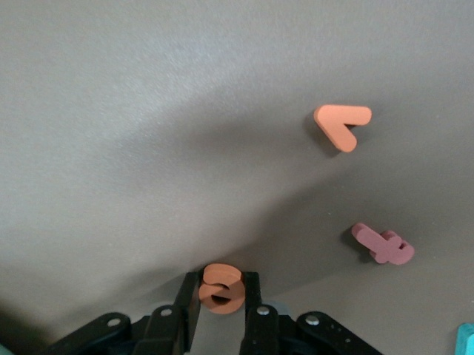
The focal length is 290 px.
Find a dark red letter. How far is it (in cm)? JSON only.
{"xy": [381, 246], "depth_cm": 15.0}
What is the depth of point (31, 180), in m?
0.145
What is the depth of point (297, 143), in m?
0.145
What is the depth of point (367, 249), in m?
0.158
